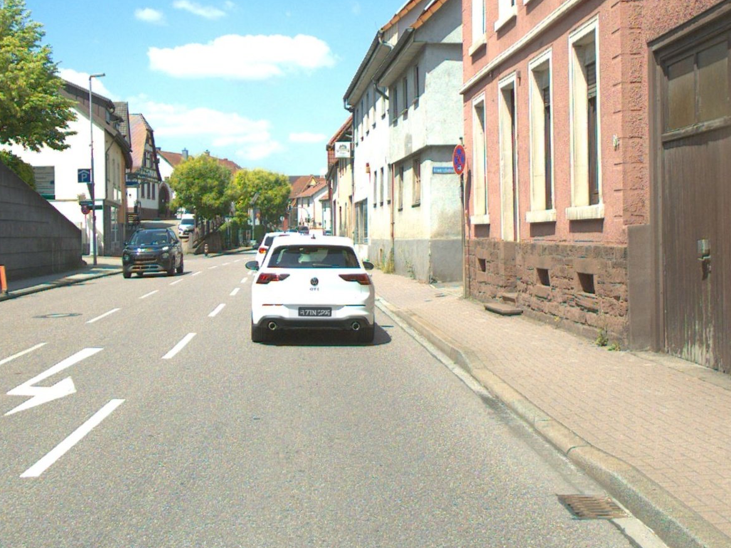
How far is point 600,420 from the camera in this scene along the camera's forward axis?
7812mm

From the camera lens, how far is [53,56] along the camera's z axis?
4174 cm

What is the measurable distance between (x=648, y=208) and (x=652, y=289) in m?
0.87

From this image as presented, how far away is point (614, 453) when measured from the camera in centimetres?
663

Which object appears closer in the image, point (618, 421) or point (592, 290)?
point (618, 421)

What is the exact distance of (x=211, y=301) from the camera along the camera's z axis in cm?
2179

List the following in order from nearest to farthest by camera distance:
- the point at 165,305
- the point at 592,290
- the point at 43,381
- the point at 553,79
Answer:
the point at 43,381, the point at 592,290, the point at 553,79, the point at 165,305

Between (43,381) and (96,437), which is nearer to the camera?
(96,437)

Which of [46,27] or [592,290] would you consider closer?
[592,290]

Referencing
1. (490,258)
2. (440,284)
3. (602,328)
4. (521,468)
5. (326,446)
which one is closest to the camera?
(521,468)

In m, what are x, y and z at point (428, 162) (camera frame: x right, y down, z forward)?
(1.62, -2.73, 25.81)

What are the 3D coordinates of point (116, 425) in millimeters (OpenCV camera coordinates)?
(-1981, 1148, 8056)

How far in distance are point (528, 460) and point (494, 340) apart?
6017 mm

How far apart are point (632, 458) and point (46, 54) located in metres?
38.3

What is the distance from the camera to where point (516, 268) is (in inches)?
680

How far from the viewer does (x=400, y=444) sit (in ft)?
24.5

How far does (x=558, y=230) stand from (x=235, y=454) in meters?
8.06

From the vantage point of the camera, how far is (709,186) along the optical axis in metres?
9.96

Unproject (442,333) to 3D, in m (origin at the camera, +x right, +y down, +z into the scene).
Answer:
(1.06, 0.78, 14.07)

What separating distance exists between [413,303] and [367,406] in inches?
443

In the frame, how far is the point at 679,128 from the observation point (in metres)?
10.8

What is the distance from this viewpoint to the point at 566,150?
13.6 metres

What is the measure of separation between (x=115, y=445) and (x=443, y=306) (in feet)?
37.9
